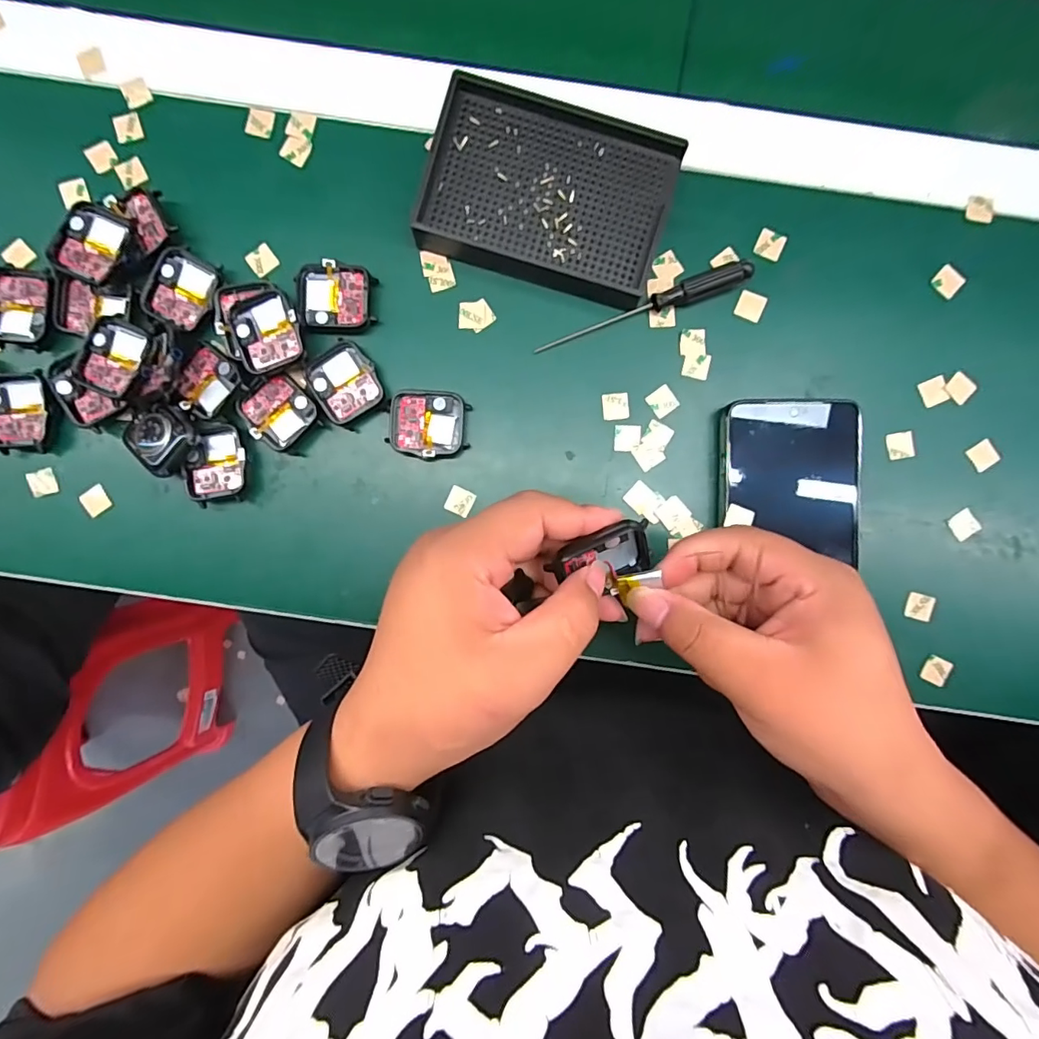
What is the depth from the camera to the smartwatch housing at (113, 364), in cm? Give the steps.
Edges: (128, 322), (98, 392)
True size across the view ≈ 4.4 cm
Size in the image = √((128 - 98)² + (392 - 322)²) = 76 px
Focal length ≈ 510 px
Distance = focal length · true size / size in the image = 510 · 4.4 / 76 = 29.5 cm
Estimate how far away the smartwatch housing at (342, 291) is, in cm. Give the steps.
Edges: (297, 282), (377, 282)
True size across the view ≈ 4.7 cm
Size in the image = 377 - 297 = 80 px
Distance = focal length · true size / size in the image = 510 · 4.7 / 80 = 30.0 cm
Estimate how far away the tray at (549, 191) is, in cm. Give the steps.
Edges: (430, 157), (663, 227)
True size across the view ≈ 14.1 cm
Size in the image = √((663 - 430)² + (227 - 157)²) = 243 px
Distance = focal length · true size / size in the image = 510 · 14.1 / 243 = 29.6 cm
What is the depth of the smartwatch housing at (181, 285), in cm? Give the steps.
Edges: (195, 256), (162, 324)
True size across the view ≈ 4.4 cm
Size in the image = √((195 - 162)² + (324 - 256)²) = 76 px
Distance = focal length · true size / size in the image = 510 · 4.4 / 76 = 29.5 cm
